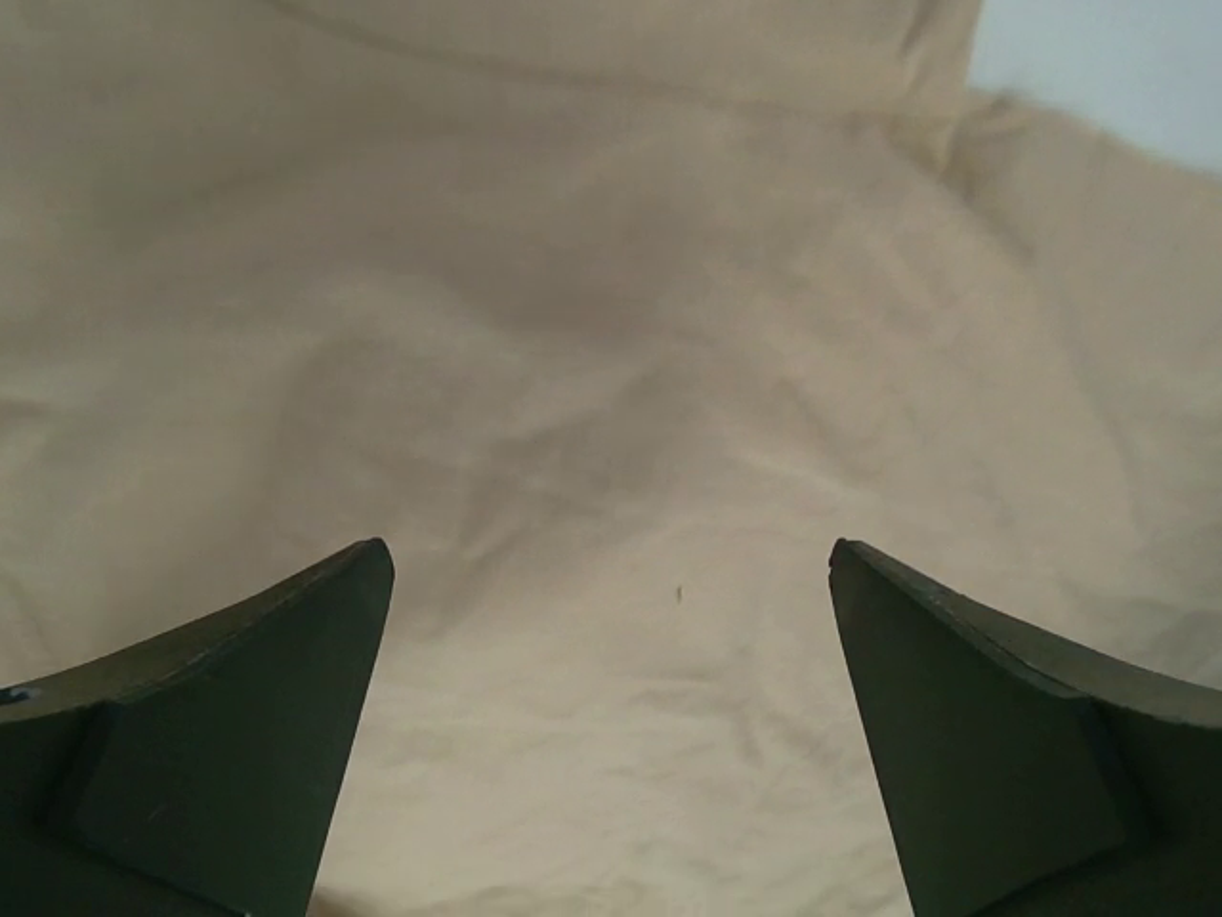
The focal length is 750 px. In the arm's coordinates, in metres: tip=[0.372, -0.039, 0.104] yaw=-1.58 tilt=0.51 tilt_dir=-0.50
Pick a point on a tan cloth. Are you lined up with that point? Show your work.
Tan cloth: at (600, 304)
Spot straight below the gripper: (537, 405)
Error right in the image ≈ 0.020 m
Error up in the image ≈ 0.029 m
Image right, in the arm's axes = (cos(yaw), sin(yaw)) = (cos(-1.58), sin(-1.58)) = (-0.009, -1.000)
Image up, in the arm's axes = (-sin(yaw), cos(yaw)) = (1.000, -0.009)
Move = error right × image right + error up × image up = 0.020 × (-0.009, -1.000) + 0.029 × (1.000, -0.009) = (0.029, -0.020) m
Target = tip + move = (0.372, -0.039) + (0.029, -0.020) = (0.401, -0.059) m
Length of the move = √(0.029² + (-0.020)²) = 0.035 m
Lined up (within 0.02 m)? 0.035 ≥ 0.02, so no
